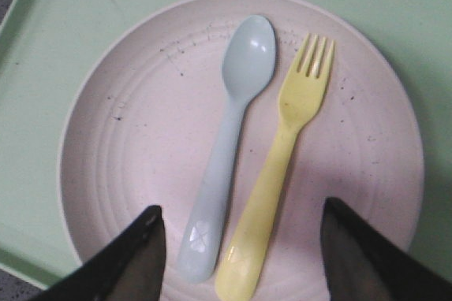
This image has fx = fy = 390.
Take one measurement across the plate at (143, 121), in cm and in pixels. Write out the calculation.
Real span ≈ 19.5 cm
Edge pixels: (60, 156), (422, 156)
Apparent span = 422 − 60 = 362 px
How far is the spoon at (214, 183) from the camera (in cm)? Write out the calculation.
Real span ≈ 15.8 cm
Edge pixels: (187, 280), (262, 16)
Apparent span = √((262 − 187)² + (280 − 16)²) = 274 px
Depth = focal length × real span / apparent span = 390 × 15.8 / 274 = 22.5 cm
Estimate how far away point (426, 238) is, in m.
0.217
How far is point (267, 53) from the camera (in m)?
0.234
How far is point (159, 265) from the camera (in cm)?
10.1
